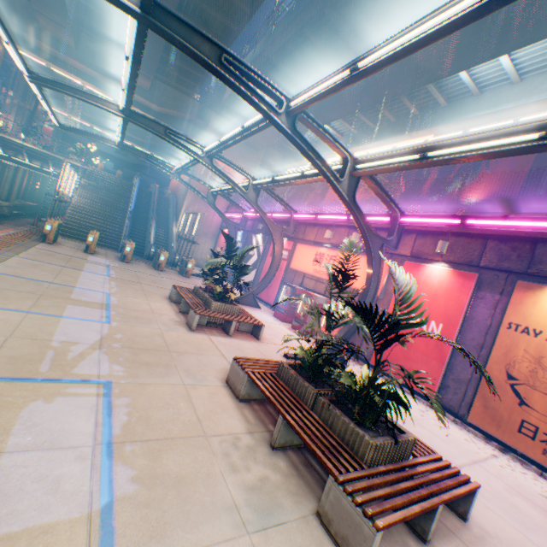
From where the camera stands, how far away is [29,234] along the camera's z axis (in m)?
16.1

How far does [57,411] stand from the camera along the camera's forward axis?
12.3 ft

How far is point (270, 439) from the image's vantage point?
463cm

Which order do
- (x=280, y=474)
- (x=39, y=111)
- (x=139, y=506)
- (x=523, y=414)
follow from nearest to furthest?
(x=139, y=506), (x=280, y=474), (x=523, y=414), (x=39, y=111)

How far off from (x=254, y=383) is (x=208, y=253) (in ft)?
82.0

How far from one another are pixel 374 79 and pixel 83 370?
17.8 metres

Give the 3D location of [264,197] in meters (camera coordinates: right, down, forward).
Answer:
(-1.14, -9.57, 34.59)

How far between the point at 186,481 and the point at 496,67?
2021cm

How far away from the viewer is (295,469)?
4129 millimetres

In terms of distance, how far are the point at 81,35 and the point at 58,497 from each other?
100 ft

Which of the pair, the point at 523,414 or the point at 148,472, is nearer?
the point at 148,472

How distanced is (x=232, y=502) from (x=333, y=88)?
7.33 m

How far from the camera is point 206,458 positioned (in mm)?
3783

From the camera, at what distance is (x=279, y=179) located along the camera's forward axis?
12891mm

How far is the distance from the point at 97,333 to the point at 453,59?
1717cm

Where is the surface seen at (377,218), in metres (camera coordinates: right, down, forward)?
(4.29, -2.28, 11.30)

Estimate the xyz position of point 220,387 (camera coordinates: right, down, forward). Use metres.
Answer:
(-1.13, 2.42, 5.80)

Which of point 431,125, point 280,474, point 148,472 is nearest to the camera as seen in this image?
point 148,472

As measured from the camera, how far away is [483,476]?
18.7 ft

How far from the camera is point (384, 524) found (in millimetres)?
2863

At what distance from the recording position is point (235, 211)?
27.1 metres

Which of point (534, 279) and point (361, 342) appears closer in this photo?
point (534, 279)
